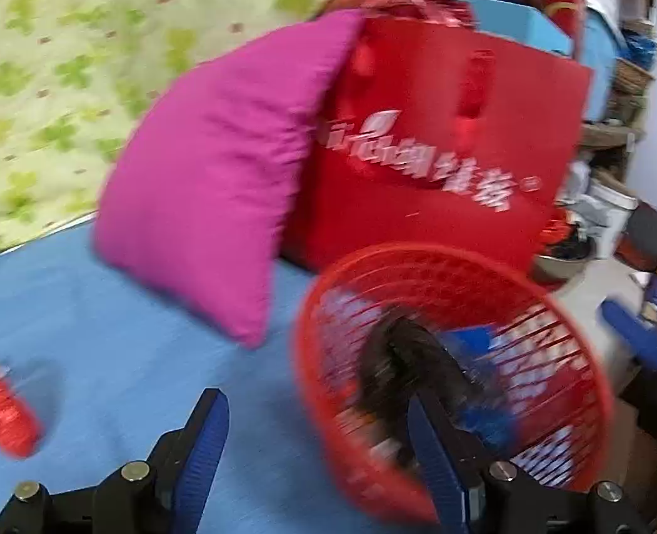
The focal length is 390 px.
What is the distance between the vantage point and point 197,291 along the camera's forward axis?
15.54 inches

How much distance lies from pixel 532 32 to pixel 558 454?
60.2cm

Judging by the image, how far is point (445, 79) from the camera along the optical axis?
1.118 feet

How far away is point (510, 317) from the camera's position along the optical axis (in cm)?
32.6

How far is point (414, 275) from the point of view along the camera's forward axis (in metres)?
0.339

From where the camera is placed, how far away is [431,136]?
36.7 cm

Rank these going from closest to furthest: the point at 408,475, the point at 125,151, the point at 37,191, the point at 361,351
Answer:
1. the point at 408,475
2. the point at 361,351
3. the point at 125,151
4. the point at 37,191

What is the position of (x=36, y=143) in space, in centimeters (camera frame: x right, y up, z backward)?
(-68.4, 31.1, -68.3)

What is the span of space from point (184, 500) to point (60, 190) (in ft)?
2.883

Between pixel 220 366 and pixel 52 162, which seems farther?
pixel 52 162

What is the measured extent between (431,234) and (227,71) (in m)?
0.308

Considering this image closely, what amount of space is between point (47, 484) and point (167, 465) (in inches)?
11.73

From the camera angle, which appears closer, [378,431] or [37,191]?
[378,431]

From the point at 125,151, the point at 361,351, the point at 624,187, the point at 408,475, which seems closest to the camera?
the point at 408,475

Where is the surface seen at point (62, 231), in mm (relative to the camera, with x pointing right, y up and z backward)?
(-518, 81, -620)

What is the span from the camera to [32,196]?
658mm

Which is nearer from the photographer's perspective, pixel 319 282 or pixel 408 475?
pixel 408 475

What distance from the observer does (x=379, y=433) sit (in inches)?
7.83

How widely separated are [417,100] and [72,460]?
0.484 metres

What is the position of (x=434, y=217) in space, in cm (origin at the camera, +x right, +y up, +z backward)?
(11.0, 5.3, -39.0)

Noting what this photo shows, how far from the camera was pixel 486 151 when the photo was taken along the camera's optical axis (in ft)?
1.130

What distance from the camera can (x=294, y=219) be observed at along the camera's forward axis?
1.645 feet

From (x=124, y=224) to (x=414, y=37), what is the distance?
0.409m
